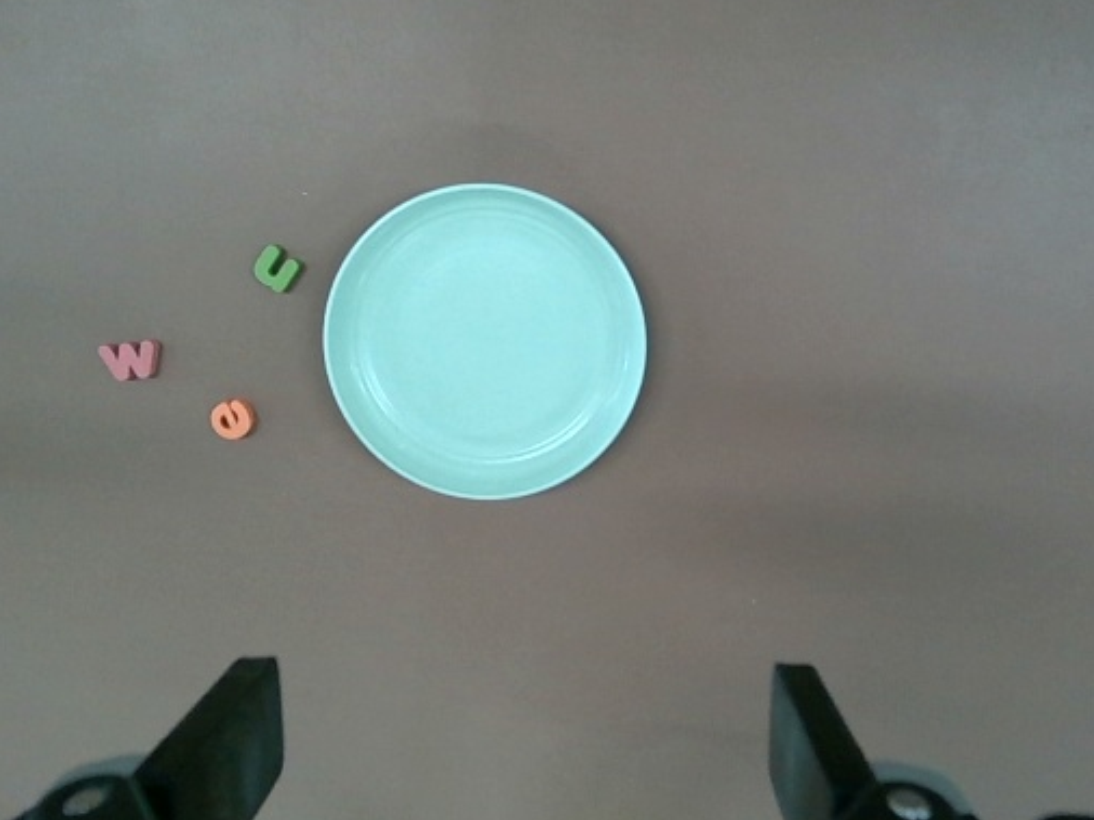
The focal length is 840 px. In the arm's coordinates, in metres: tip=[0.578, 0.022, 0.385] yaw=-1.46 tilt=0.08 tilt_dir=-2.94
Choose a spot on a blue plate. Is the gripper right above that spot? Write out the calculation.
Blue plate: at (485, 325)
Spot straight below the gripper: (561, 354)
Gap right in the picture ~ -0.048 m
Gap up in the picture ~ 0.018 m
Picture right, in the arm's axes = (cos(yaw), sin(yaw)) = (cos(-1.46), sin(-1.46)) = (0.111, -0.994)
Picture up, in the arm's axes = (-sin(yaw), cos(yaw)) = (0.994, 0.111)
Move = gap right * picture right + gap up * picture up = -0.048 * (0.111, -0.994) + 0.018 * (0.994, 0.111) = (0.013, 0.050) m
New position = tip + move = (0.578, 0.022) + (0.013, 0.050) = (0.591, 0.072) m
Length of the move = sqrt(0.013**2 + 0.050**2) = 0.052 m
Lined up (within 0.02 m)? 0.052 >= 0.02, so no
